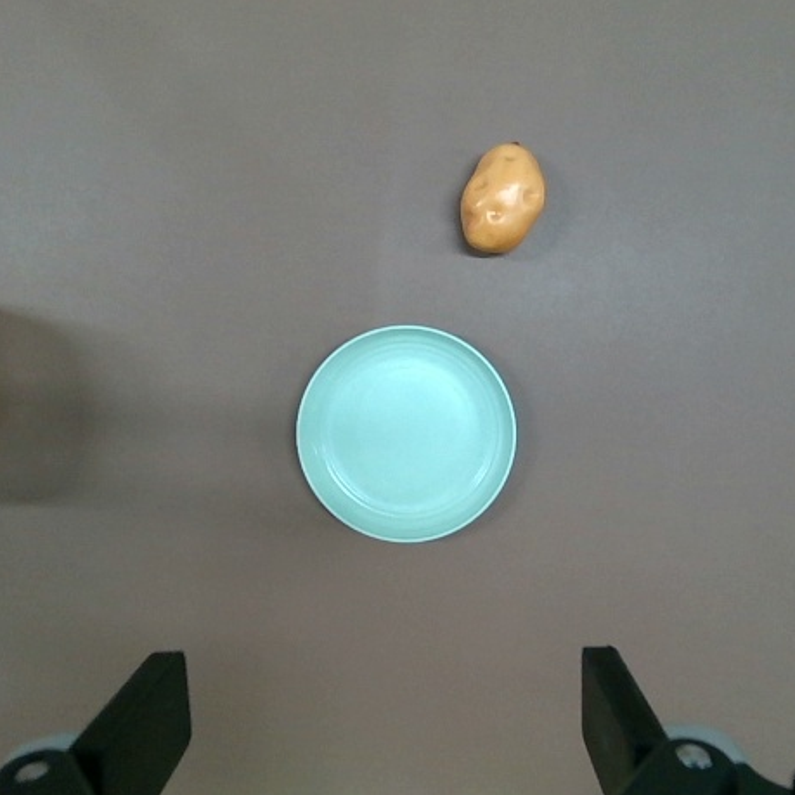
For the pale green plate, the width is 19.6 cm.
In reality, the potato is 6.4 cm wide.
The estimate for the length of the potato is 9.0 cm.
